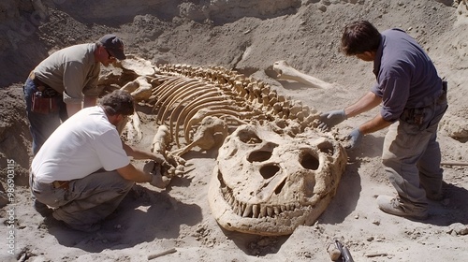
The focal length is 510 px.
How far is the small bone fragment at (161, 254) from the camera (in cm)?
455.5
